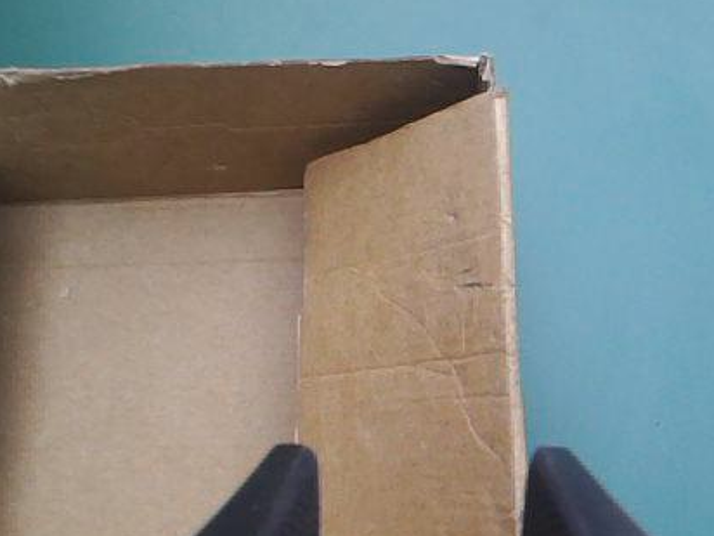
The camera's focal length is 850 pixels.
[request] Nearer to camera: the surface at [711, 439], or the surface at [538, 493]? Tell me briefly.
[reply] The surface at [538, 493], I think.
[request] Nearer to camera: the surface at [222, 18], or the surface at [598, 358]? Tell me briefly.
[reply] The surface at [598, 358], I think.
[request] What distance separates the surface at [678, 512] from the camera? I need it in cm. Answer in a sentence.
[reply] I'd say 34 centimeters.
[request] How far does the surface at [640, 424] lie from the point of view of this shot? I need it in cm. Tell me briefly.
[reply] Approximately 35 centimeters.
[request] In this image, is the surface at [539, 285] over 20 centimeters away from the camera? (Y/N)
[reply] Y
